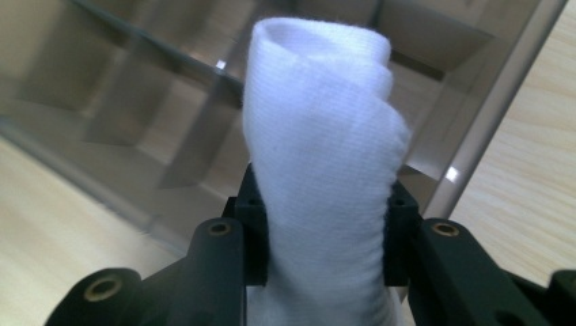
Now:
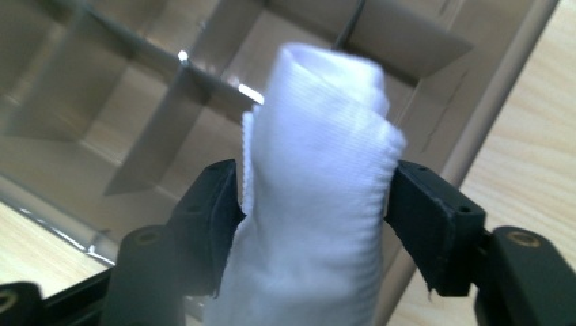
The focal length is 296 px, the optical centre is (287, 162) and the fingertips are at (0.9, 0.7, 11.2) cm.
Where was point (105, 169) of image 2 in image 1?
[156, 168]
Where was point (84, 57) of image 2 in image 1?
[140, 74]
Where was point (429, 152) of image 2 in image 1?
[446, 142]
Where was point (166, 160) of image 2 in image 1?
[207, 160]
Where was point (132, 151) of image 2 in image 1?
[178, 152]
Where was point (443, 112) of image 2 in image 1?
[463, 101]
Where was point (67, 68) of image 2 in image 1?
[126, 84]
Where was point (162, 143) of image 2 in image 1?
[203, 144]
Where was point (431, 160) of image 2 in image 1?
[446, 148]
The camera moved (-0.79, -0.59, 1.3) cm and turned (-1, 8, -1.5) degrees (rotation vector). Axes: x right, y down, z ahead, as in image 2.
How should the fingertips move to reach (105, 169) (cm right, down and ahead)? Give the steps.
Same point in image 1: (156, 168)
Lens distortion: small
With the camera's turn undone = (156, 168) rotated by (1, -8, 1.5) degrees = (103, 159)
Disparity in y = 159 - 169 = -10 px
Pixels from centre = 159 - 162 = -3 px
Depth = (focal length · move down - pixels from centre · move ahead) / disparity = (296 · (-0.59) - (-3) · 1.3) / (-10) = (-174.64 - (-3.9)) / (-10) = -170.74 / (-10) = 17.1 cm
Right of the camera = (x - centre x) · depth / focal length = (105 - 287) · 17.1 / 296 = -10.5 cm
Down from the camera = (y - centre y) · depth / focal length = (169 - 162) · 17.1 / 296 = 0.4 cm
From the fingertips = (right, down, depth) - fingertips = (-10.5, 0.4, 17.1) - (0.9, 0.7, 11.2) = (-11.4, -0.3, 5.9) cm
Between the fingers? no
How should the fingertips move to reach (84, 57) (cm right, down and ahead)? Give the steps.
Same point in image 1: (140, 74)
Lens distortion: small
With the camera's turn undone = (140, 74) rotated by (1, -8, 1.5) degrees = (86, 56)
Disparity in x = 86 - 84 = 2 px, too small to triangulate
Depth by eye ≈ 15.9 cm
Right of the camera = (x - centre x) · depth / focal length = (84 - 287) · 15.9 / 296 = -10.9 cm
Down from the camera = (y - centre y) · depth / focal length = (57 - 162) · 15.9 / 296 = -5.6 cm
From the fingertips = (right, down, depth) - fingertips = (-10.9, -5.6, 15.9) - (0.9, 0.7, 11.2) = (-11.8, -6.3, 4.7) cm
Between the fingers? no
